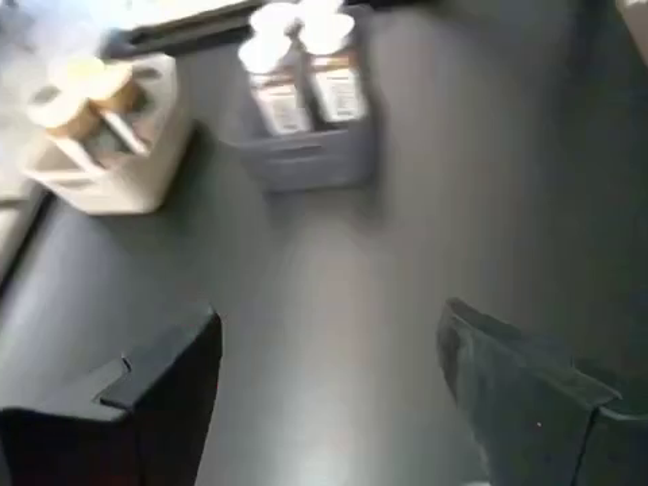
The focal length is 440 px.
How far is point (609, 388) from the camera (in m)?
0.063
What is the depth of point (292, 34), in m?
0.461
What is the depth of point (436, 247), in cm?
39.1
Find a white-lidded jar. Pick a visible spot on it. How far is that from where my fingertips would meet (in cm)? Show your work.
Where the fingertips would meet: pixel (328, 323), depth ≈ 11.0 cm
White-lidded jar: pixel (263, 53), depth ≈ 43.8 cm
Forward = object depth - fingertip depth = 43.8 - 11.0 = 32.8 cm
Right of the fingertips ≈ -3.4 cm
Down from the fingertips ≈ -21.3 cm
Distance = sqrt(forward^2 + right^2 + down^2) = sqrt(32.8^2 + (-3.4)^2 + (-21.3)^2) = 39.3 cm
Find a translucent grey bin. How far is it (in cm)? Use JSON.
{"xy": [327, 157], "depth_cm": 40.5}
